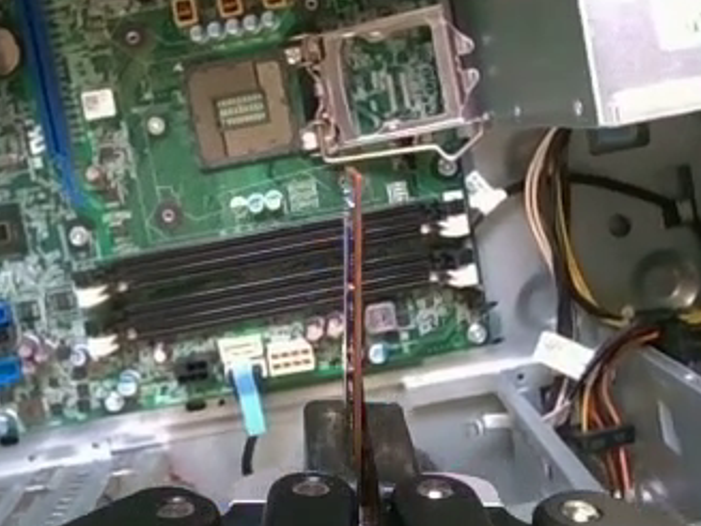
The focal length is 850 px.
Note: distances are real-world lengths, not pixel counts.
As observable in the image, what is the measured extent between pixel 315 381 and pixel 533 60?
180mm

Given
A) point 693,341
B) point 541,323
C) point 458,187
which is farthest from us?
point 541,323

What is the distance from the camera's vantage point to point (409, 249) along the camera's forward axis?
355 mm

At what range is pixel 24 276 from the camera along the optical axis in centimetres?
35.2

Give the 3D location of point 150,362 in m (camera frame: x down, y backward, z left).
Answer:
(0.042, -0.361, 0.086)

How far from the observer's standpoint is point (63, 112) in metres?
0.34

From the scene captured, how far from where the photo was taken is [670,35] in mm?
211

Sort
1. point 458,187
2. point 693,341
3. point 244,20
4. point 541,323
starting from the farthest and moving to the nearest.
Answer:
point 541,323, point 458,187, point 244,20, point 693,341

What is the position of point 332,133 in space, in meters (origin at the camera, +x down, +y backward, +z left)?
(-0.053, -0.345, 0.008)

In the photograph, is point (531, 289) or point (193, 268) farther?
point (531, 289)

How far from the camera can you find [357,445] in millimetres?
151

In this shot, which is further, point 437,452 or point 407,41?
point 437,452

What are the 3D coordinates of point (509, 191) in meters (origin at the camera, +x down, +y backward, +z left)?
(-0.031, -0.360, -0.067)

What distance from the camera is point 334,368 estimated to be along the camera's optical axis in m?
0.37

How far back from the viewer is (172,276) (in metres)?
0.35

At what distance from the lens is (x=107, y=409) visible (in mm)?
363

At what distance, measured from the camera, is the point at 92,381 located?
361 millimetres

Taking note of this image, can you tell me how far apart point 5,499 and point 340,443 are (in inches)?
9.74

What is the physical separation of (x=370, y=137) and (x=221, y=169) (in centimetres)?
6.4

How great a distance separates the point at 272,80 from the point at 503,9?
106mm

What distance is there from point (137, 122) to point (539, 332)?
0.644 ft

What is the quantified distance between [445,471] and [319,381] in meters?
0.07
